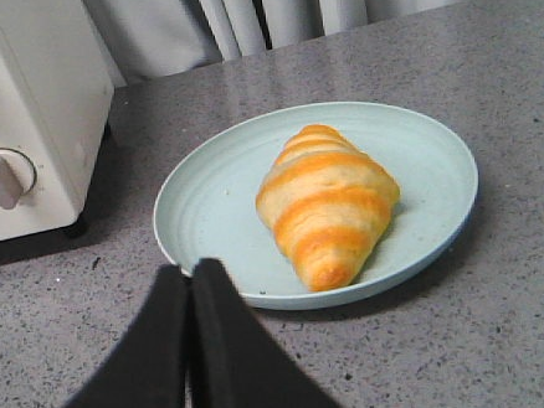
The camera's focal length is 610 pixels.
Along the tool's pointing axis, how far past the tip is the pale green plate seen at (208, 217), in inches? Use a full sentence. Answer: Counting only the direction the gripper points, the pale green plate seen at (208, 217) is ahead of the jaw tips by 10.9 inches.
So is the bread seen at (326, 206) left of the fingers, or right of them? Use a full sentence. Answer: The bread seen at (326, 206) lies to the gripper's right.
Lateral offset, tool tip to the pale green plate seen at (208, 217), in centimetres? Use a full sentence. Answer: To line the gripper up with the pale green plate seen at (208, 217), it needs to move 1.3 centimetres right.
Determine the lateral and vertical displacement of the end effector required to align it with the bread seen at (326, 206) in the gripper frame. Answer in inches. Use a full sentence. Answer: To line the gripper up with the bread seen at (326, 206) in its own frame, it should move 3.0 inches right and 3.1 inches down.
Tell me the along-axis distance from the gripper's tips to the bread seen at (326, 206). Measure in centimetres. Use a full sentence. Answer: Along where the gripper points, the separation between its tips and the bread seen at (326, 206) is 20.1 centimetres.
